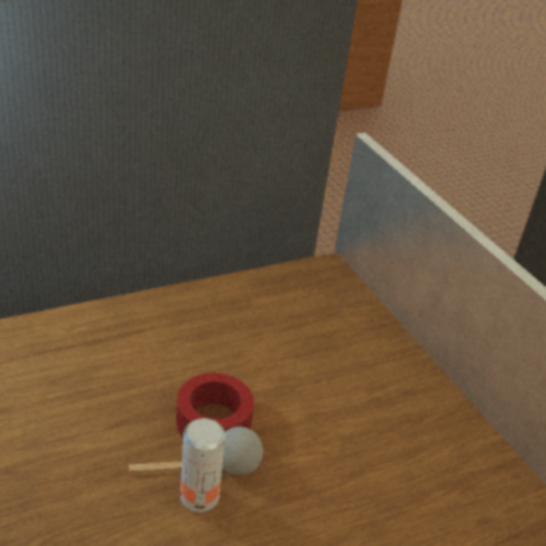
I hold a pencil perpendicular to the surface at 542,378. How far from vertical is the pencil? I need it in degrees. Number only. 90
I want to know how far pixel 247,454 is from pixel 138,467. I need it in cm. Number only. 15.6
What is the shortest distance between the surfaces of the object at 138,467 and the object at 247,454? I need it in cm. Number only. 3.2
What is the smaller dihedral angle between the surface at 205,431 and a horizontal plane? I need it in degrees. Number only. 0
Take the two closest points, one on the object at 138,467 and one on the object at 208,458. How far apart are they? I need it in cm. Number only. 2.0
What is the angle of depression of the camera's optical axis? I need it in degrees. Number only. 36
